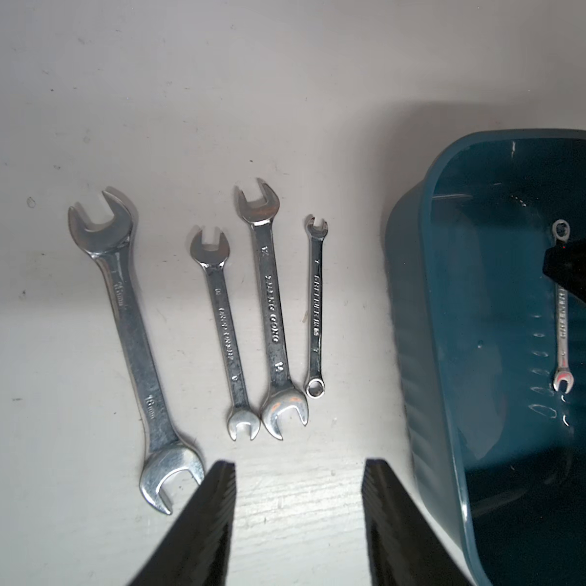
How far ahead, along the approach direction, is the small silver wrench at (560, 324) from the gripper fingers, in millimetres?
153
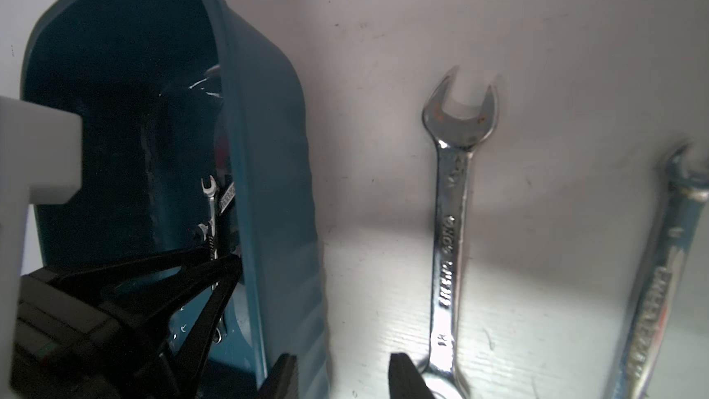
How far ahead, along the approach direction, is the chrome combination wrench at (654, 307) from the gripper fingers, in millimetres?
12
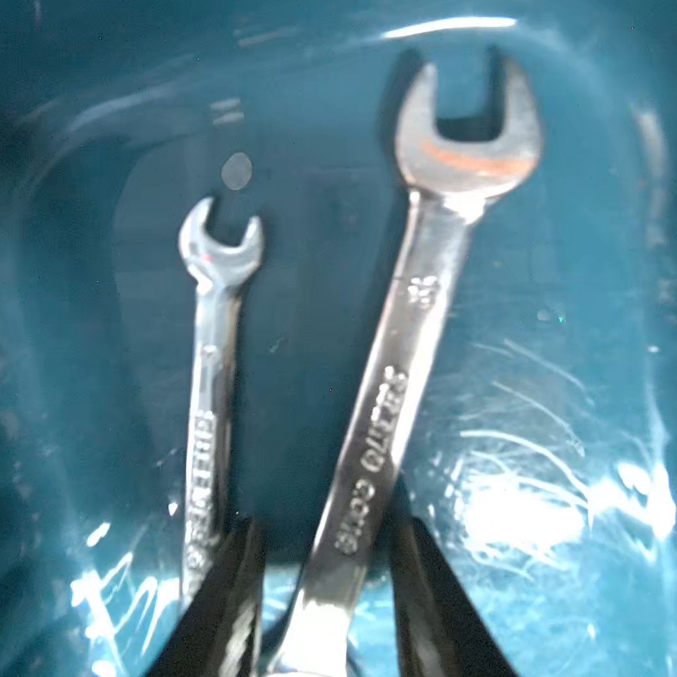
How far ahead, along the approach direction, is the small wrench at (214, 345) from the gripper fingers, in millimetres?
14
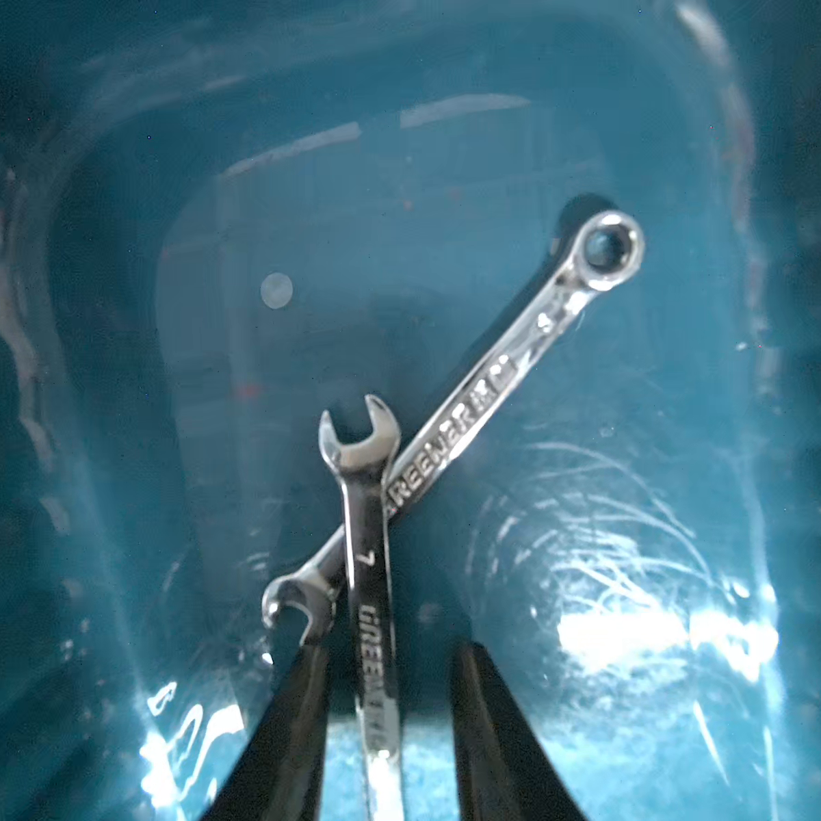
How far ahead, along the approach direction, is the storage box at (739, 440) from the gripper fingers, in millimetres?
9
